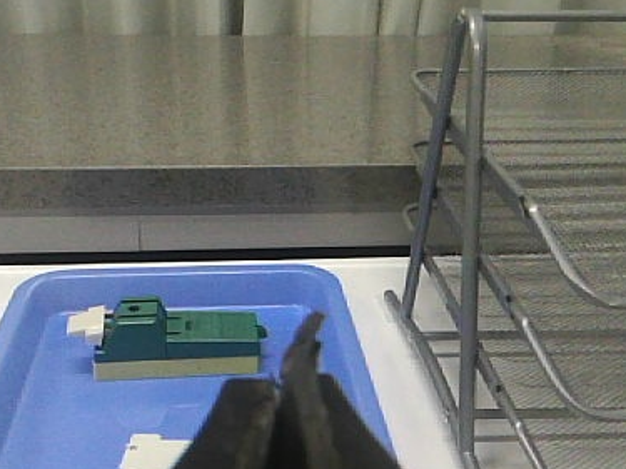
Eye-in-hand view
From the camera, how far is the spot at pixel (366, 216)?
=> 775 mm
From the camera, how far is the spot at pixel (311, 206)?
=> 764 mm
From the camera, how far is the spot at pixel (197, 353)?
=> 582 mm
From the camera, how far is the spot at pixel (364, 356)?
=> 630 mm
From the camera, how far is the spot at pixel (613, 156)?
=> 629 mm
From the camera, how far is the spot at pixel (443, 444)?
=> 537 mm
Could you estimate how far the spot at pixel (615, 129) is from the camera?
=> 665 mm
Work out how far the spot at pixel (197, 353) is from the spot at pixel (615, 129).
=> 373 mm
